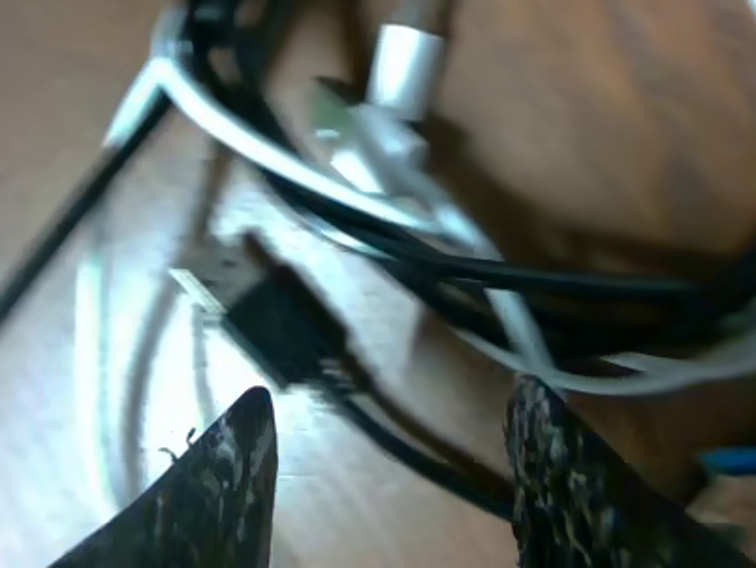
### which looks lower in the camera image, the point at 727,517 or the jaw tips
In the camera image, the point at 727,517 appears lower than the jaw tips.

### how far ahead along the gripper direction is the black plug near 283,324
The forward distance from the fingertips along the gripper's pointing direction to the black plug near 283,324 is 3 cm.

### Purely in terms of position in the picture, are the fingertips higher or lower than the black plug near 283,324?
In the picture, the fingertips appear lower than the black plug near 283,324.

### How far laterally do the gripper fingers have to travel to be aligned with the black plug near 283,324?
Relative to the jaws, the side-to-side position of the black plug near 283,324 is 2 cm to the left.

